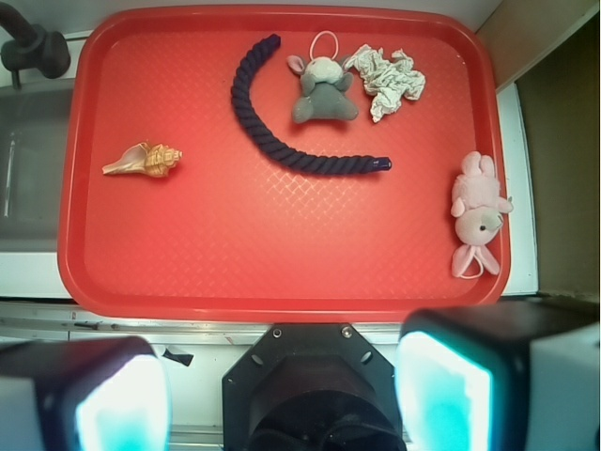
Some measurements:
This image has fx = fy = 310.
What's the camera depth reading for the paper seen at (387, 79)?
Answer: Roughly 11.3 inches.
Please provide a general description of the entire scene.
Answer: A red tray rests on a pale surface beside a grey sink and holds a spiral seashell, a dark twisted rope, a grey plush animal, a crumpled white item resembling paper or cloth, and a pink plush rabbit. Part of a black tap is visible at the upper left. The dark parts of a gripper, with bright bluish glows on both sides, appear along the lower edge of the view.
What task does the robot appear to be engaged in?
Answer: Apparently preparing to pick up objects
